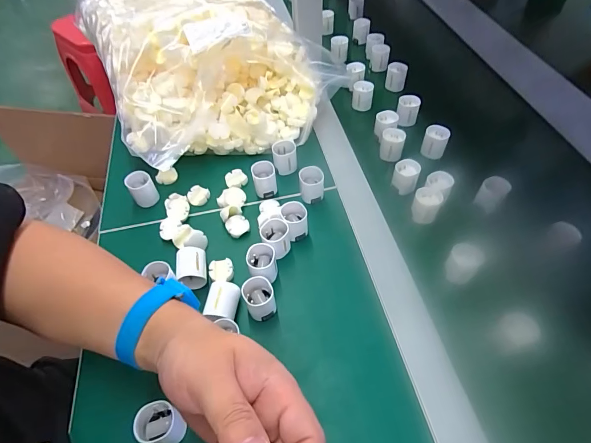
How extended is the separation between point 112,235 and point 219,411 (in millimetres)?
313

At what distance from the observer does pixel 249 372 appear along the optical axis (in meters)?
0.213

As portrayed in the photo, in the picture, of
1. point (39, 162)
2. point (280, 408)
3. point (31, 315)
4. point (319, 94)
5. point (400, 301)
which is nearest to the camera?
point (280, 408)

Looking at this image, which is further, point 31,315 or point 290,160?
point 290,160

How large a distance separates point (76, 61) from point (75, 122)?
823 mm

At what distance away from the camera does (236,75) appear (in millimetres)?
537

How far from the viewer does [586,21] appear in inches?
38.77

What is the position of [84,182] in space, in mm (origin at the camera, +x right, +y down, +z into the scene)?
(-531, -97, 916)

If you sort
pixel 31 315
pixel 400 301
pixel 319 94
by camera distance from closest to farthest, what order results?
pixel 31 315 < pixel 400 301 < pixel 319 94

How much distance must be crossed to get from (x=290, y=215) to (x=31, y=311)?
0.830 ft

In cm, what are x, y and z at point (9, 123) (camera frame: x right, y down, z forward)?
(-65.5, -22.6, 83.5)

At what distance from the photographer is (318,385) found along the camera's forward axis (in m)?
0.323

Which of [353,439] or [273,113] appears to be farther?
[273,113]

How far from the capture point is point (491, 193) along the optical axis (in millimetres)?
432

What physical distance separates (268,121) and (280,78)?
0.090 metres

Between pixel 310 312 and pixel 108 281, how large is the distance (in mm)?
188

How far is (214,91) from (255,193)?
0.495ft

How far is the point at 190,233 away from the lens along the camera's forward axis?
0.406m

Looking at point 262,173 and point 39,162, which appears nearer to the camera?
point 262,173

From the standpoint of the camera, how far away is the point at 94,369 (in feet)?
1.099

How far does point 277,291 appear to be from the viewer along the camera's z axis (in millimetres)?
381

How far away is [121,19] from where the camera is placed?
1.662ft

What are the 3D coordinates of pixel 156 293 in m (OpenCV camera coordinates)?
(-0.107, 0.055, 0.281)
